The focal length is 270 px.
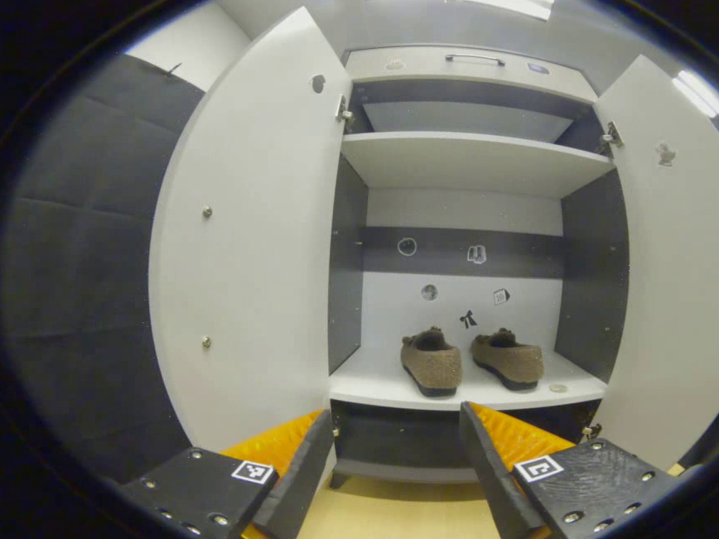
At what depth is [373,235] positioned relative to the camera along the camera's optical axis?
47.7 centimetres

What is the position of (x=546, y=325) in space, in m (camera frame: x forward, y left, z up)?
(0.387, -0.340, -0.116)

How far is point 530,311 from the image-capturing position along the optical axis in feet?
1.31

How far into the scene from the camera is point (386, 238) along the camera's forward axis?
18.56 inches

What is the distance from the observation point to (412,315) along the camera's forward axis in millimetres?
456

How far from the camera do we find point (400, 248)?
465 mm

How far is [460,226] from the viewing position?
1.431 ft

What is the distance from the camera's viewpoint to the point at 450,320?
438 millimetres

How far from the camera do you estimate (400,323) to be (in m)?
0.46

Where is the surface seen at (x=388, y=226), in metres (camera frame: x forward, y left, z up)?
(0.469, -0.052, 0.088)

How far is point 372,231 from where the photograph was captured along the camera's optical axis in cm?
47.7

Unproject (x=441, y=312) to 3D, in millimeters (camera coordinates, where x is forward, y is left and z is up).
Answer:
(443, -144, -86)
